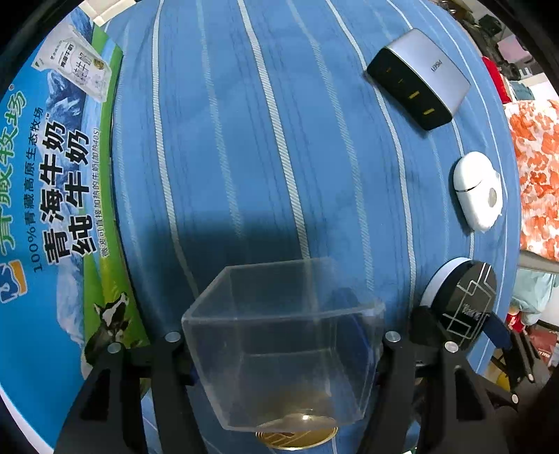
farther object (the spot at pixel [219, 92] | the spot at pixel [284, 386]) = the spot at pixel [219, 92]
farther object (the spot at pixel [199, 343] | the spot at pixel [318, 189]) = the spot at pixel [318, 189]
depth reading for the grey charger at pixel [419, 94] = 3 inches
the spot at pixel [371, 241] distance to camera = 5 inches
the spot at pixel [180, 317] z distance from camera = 5 inches
